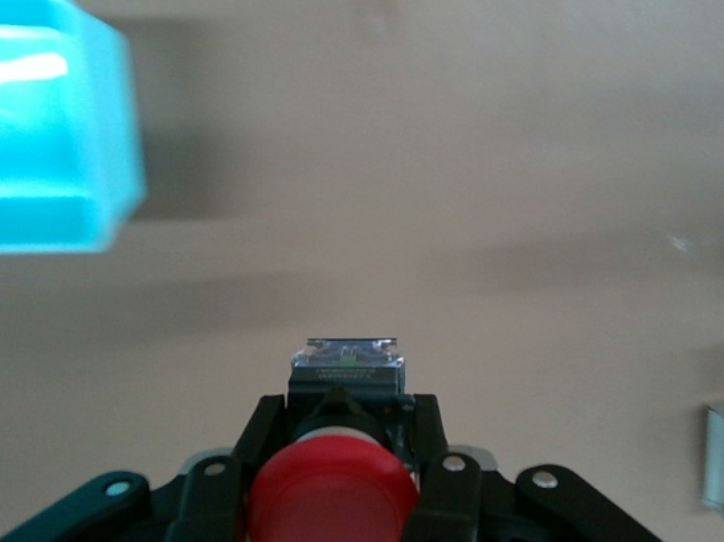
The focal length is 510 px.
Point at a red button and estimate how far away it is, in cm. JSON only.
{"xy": [334, 489], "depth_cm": 10.6}
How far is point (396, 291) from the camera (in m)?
0.327
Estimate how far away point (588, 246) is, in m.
0.333
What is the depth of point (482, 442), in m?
0.366
